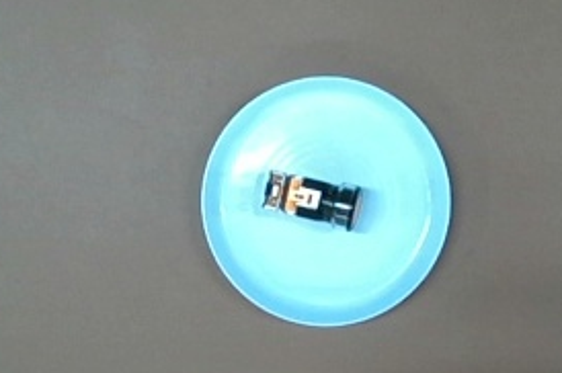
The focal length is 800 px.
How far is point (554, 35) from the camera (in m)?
0.605
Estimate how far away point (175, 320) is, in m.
0.617
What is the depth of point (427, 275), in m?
0.616
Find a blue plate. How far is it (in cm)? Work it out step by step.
Location: (333, 130)
Opposite edges: (238, 114), (413, 289)
Size in pixels = √((413 - 238)² + (289 - 114)²) = 247 px
Physical size ≈ 18.6 cm
Depth = focal length × physical size / size in pixels = 800 × 18.6 / 247 = 60.2 cm
